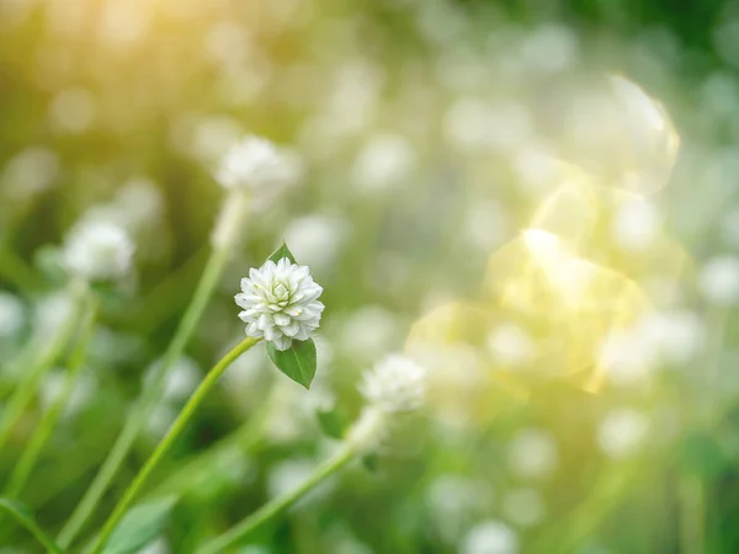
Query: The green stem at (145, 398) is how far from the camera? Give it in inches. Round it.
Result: 15 in
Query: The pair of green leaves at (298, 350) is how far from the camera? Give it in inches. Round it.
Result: 12 in
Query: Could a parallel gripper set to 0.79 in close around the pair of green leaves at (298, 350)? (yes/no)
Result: Yes
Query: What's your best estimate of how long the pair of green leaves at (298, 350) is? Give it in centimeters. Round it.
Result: 3 cm
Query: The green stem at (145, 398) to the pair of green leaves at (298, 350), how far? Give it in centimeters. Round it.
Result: 9 cm
